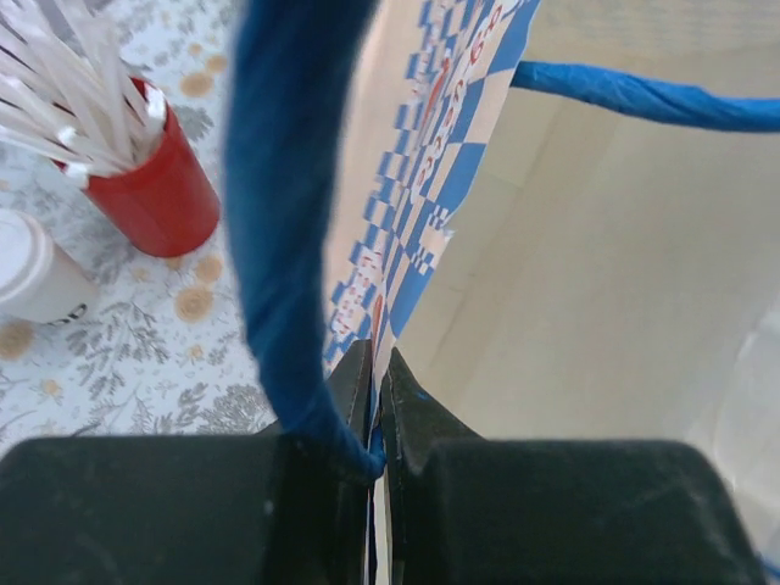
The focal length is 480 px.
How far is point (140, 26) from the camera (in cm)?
61.8
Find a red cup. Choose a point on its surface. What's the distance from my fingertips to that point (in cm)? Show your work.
Where the fingertips would meet: at (376, 354), depth ≈ 14.9 cm
Red cup: at (161, 204), depth ≈ 42.8 cm
Forward = object depth − fingertip depth = 42.8 − 14.9 = 27.9 cm
Right of the fingertips ≈ -19.6 cm
Down from the fingertips ≈ -10.2 cm
Total distance = √(forward² + right² + down²) = √(27.9² + (-19.6)² + (-10.2)²) = 35.6 cm
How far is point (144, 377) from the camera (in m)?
0.475
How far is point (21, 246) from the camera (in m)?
0.383
